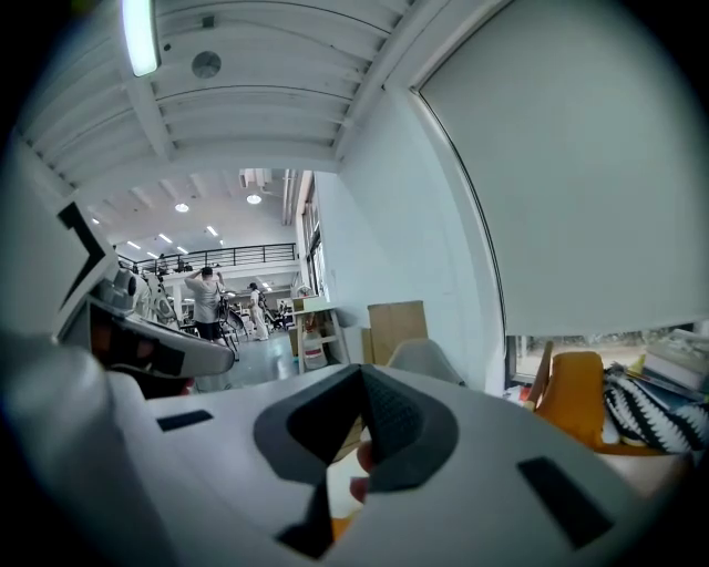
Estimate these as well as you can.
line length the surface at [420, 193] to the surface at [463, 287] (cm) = 54.5
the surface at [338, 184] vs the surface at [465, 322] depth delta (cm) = 116.2
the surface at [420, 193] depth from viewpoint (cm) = 81.5
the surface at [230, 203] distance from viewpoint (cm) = 445.6
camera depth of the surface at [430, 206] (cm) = 77.6
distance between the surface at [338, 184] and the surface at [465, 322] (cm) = 196.3
